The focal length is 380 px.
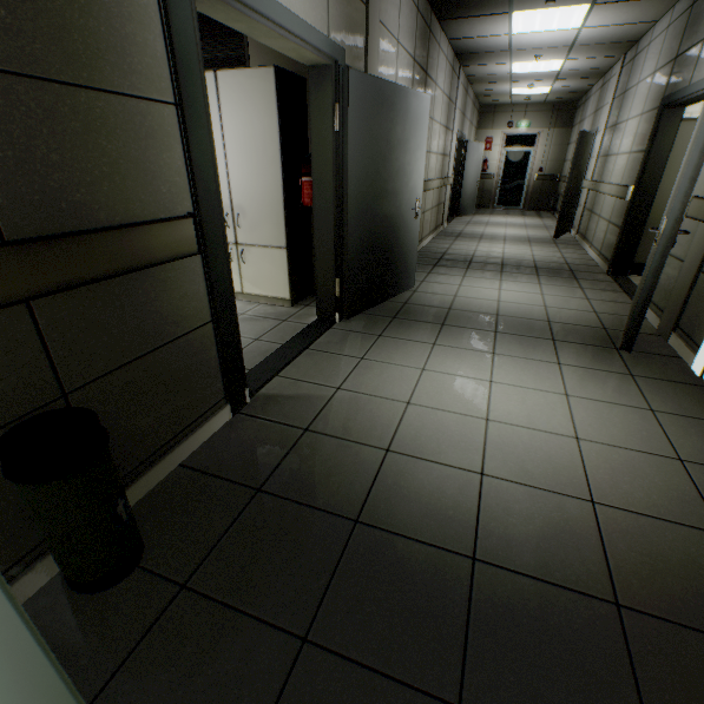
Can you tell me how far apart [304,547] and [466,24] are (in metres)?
7.28

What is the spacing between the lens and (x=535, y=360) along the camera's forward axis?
3.08 metres

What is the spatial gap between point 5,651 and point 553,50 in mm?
9554

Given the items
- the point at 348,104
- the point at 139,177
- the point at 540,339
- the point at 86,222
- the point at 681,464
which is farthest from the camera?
the point at 540,339

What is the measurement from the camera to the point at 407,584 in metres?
1.40

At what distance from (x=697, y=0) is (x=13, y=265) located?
6.81m

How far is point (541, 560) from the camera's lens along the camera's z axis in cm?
149

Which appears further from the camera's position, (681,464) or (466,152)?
(466,152)

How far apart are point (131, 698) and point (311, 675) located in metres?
0.53

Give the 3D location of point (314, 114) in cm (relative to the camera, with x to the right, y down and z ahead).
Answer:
(-30, -187, 303)

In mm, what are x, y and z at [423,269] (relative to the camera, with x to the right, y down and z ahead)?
(1097, -1249, 5778)

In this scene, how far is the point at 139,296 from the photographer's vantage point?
5.27 ft

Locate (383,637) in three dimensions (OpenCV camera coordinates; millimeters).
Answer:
(106, 953, 1238)

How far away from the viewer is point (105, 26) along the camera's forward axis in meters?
1.32

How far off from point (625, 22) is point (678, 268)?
4.57 m

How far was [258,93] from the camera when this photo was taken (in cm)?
332

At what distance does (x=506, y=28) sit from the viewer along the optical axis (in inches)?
231

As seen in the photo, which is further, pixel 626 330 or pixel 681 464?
pixel 626 330

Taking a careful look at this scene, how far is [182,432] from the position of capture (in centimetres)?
197

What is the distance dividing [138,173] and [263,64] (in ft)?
10.1

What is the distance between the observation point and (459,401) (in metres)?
2.52

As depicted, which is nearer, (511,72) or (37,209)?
(37,209)

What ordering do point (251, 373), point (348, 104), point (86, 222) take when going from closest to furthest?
1. point (86, 222)
2. point (251, 373)
3. point (348, 104)
